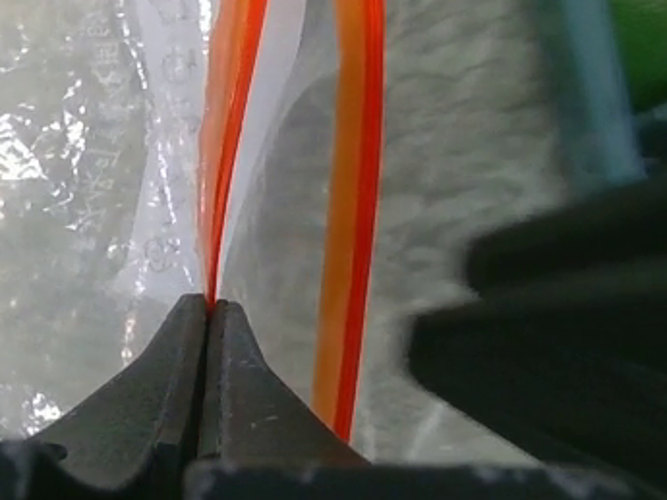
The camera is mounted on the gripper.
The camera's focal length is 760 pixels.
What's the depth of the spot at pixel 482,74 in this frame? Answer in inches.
11.3 in
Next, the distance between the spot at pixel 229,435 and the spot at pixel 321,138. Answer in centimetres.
20.3 cm
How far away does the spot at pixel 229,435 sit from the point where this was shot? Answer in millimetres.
82 mm
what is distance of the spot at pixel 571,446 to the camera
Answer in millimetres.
129 mm
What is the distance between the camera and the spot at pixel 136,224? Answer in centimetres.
26.3 cm
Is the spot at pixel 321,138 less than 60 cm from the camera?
Yes
